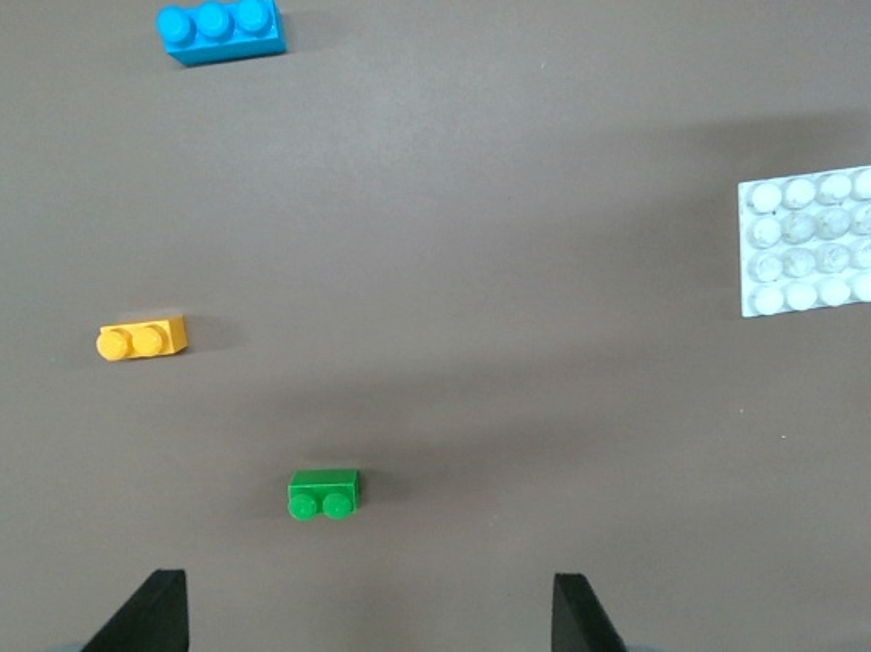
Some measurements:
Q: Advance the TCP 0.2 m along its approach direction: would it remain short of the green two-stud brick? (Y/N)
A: Y
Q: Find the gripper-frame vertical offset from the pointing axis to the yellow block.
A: The yellow block is 0.042 m up.
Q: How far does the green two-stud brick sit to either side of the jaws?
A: About 0.079 m to the left.
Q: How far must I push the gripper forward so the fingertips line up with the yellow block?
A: Estimated 0.378 m.
